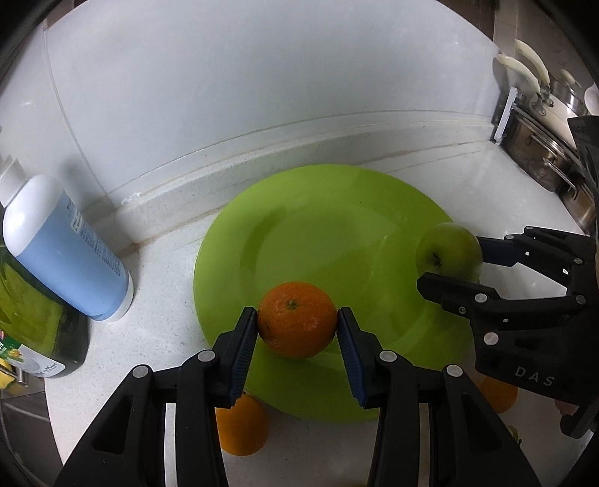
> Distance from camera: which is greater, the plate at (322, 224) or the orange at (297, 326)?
the plate
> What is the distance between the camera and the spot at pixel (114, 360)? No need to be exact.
5 inches
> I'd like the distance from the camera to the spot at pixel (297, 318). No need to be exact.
4 inches
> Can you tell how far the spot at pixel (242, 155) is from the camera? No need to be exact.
8 inches
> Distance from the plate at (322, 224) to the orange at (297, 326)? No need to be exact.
4 inches
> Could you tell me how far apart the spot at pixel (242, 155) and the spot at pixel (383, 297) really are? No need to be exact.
7 inches
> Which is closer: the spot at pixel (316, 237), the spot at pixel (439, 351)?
the spot at pixel (439, 351)
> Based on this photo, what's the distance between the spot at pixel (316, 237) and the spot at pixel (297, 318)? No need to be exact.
4 inches
